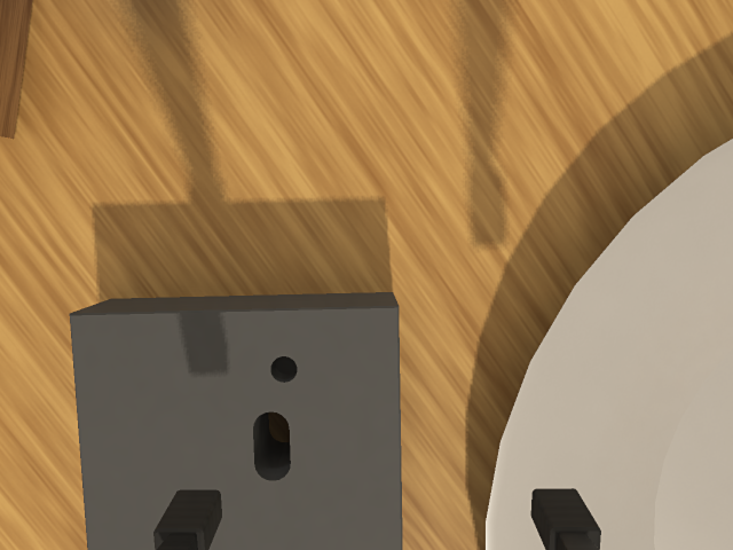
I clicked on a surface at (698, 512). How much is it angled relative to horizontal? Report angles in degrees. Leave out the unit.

0

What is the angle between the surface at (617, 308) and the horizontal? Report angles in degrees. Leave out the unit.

20

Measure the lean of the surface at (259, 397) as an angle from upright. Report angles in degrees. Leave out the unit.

90

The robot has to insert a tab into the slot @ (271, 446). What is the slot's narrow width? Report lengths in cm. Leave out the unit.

1

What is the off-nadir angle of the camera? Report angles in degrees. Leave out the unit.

6

